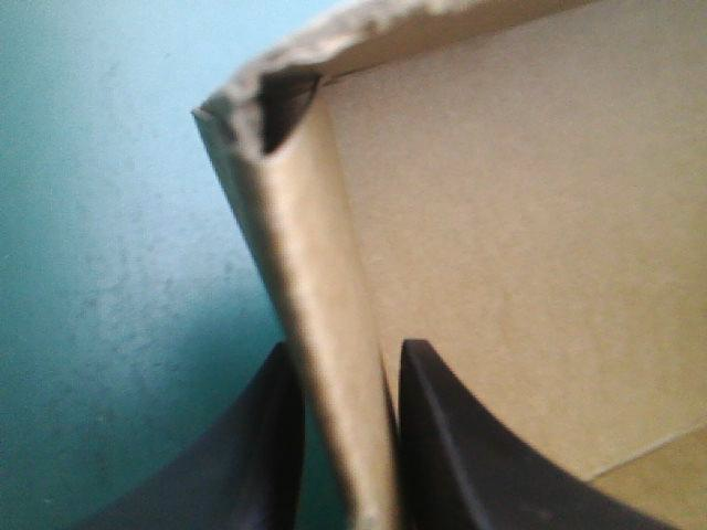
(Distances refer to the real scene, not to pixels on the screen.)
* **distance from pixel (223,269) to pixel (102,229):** 7 cm.
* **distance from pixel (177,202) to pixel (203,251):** 3 cm.
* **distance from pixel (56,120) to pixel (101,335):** 12 cm.
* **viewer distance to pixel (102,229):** 30 cm.
